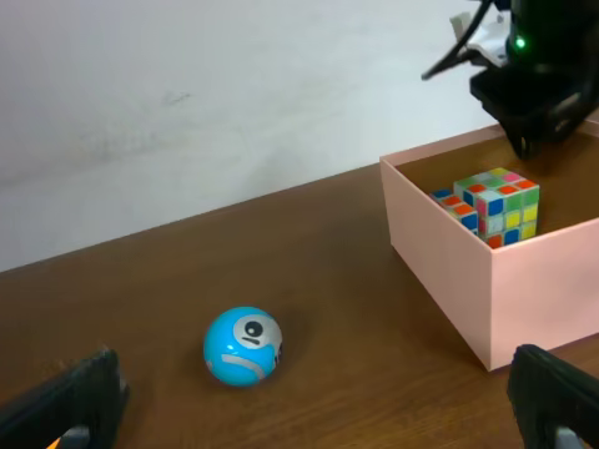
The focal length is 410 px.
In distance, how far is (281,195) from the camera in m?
0.620

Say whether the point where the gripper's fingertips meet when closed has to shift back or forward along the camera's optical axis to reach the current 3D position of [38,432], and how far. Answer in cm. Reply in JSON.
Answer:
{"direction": "back", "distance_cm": 2.6}

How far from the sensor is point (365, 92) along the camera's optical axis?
23.16 inches

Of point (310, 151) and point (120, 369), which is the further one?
point (310, 151)

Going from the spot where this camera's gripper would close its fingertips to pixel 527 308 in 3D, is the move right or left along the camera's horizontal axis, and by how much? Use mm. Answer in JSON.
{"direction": "right", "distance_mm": 142}

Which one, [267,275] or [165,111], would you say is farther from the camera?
[165,111]

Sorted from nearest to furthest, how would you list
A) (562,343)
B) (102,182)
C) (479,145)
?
1. (562,343)
2. (479,145)
3. (102,182)

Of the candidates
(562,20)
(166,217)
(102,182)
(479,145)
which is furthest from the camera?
(166,217)

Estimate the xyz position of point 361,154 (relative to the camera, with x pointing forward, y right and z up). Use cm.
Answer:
(63.0, 9.7, 11.0)

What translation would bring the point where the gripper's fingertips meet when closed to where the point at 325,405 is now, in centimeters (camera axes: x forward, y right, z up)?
(19.1, 1.4, -9.5)

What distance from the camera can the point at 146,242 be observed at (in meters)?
0.584

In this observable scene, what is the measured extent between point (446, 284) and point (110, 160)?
473 millimetres

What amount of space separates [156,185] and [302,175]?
0.702 feet

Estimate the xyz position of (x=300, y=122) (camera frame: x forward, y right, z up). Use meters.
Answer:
(0.591, 0.002, 0.148)

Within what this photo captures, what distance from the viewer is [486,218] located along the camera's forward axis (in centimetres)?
36.2

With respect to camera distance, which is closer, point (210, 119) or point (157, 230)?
point (210, 119)

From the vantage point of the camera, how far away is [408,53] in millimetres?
573

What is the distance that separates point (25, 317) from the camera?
485 millimetres

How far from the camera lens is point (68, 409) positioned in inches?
3.01

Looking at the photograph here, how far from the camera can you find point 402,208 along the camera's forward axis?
366 mm

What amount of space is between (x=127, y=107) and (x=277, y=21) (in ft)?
0.742

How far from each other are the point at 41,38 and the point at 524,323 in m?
0.586

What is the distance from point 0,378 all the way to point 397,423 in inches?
14.89

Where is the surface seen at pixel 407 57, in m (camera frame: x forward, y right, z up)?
(0.577, 0.157, 0.241)

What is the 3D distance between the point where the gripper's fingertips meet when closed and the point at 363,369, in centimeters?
22.9

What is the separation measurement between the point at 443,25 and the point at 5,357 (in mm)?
673

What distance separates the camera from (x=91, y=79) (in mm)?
521
